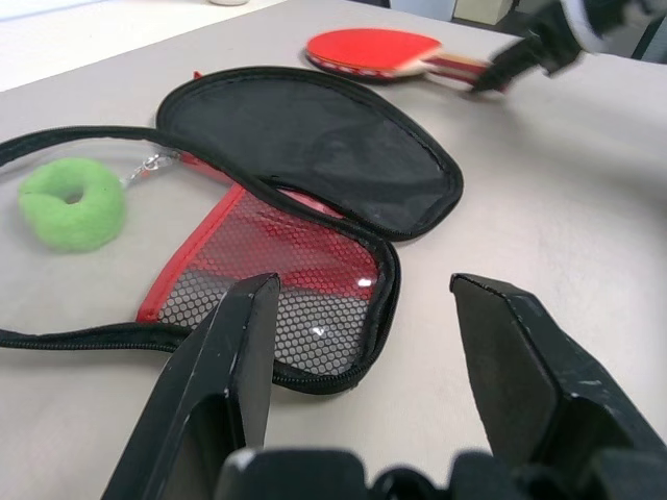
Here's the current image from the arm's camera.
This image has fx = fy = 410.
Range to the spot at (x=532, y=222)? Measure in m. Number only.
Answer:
0.276
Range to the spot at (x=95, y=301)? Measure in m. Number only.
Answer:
0.199
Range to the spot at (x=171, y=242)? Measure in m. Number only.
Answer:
0.234
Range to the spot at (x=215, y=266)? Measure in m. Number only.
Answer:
0.213
